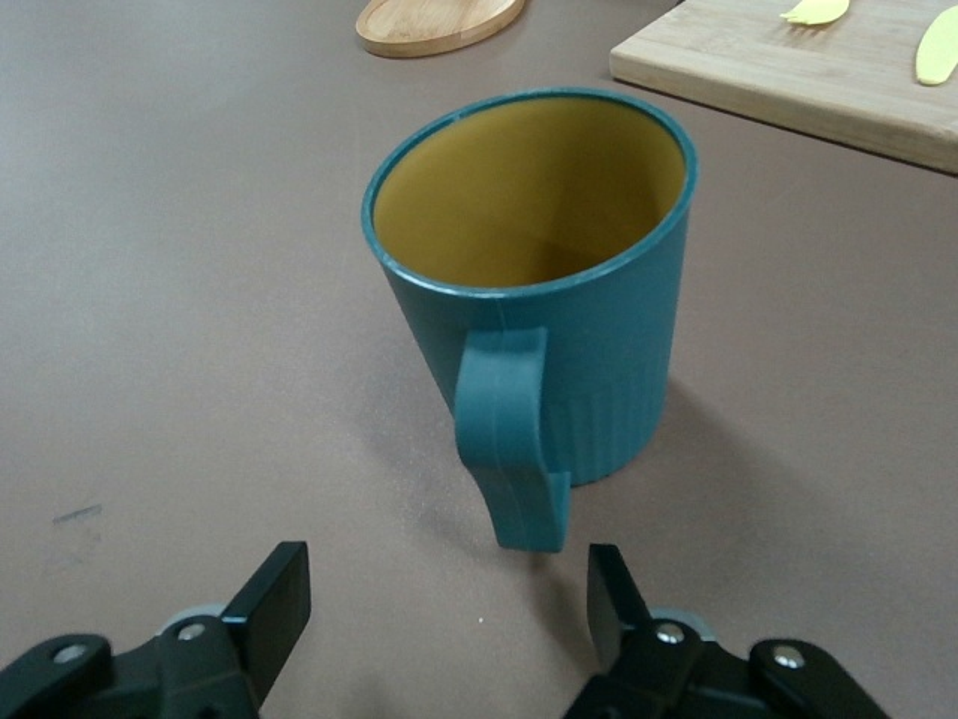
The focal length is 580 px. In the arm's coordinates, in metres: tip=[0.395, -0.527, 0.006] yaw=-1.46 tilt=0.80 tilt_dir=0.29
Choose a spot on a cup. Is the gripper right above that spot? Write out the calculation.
Cup: pixel (524, 223)
Where the gripper would land: (460, 604)
Offset right in the image: about 0.033 m
Offset up in the image: about 0.102 m
Image right, in the arm's axes = (cos(yaw), sin(yaw)) = (cos(-1.46), sin(-1.46)) = (0.111, -0.994)
Image up, in the arm's axes = (-sin(yaw), cos(yaw)) = (0.994, 0.111)
Move = offset right * image right + offset up * image up = 0.033 * (0.111, -0.994) + 0.102 * (0.994, 0.111) = (0.105, -0.021) m
New position = tip + move = (0.395, -0.527) + (0.105, -0.021) = (0.500, -0.548) m
Distance to move = sqrt(0.105^2 + (-0.021)^2) = 0.107 m
Lined up (within 0.02 m)? 0.107 >= 0.02, so no
